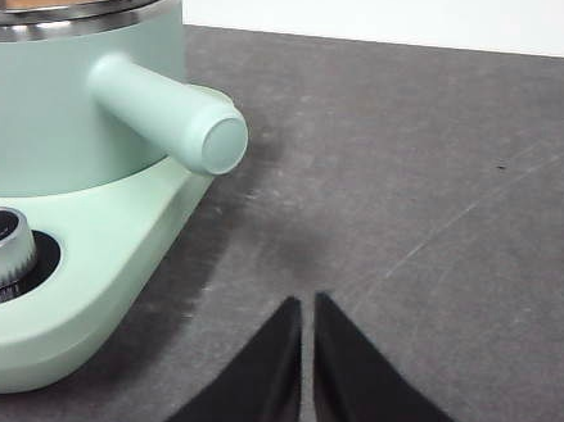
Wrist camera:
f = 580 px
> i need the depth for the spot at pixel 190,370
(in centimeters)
Roughly 27.7 centimeters.
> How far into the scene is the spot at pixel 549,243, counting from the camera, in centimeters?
Roughly 36.1 centimeters.
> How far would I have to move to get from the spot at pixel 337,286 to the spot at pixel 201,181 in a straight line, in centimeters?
Roughly 9.8 centimeters.
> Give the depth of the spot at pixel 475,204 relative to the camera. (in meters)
Roughly 0.397 meters.
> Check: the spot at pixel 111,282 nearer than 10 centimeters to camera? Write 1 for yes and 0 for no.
0
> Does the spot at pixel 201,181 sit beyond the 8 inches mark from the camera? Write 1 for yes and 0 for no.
1
